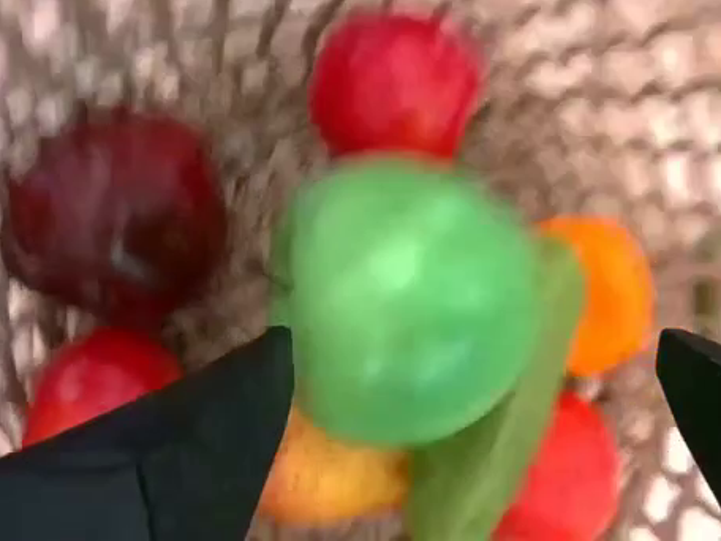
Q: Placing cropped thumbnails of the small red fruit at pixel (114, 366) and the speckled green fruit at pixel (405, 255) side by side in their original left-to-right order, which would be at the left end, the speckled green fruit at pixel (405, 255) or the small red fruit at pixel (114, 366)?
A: the small red fruit
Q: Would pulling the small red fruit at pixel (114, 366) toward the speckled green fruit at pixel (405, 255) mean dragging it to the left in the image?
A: no
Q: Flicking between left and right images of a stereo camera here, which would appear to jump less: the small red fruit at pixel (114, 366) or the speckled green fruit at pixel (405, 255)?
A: the small red fruit
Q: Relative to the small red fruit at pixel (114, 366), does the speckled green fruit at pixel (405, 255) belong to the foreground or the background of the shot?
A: the foreground
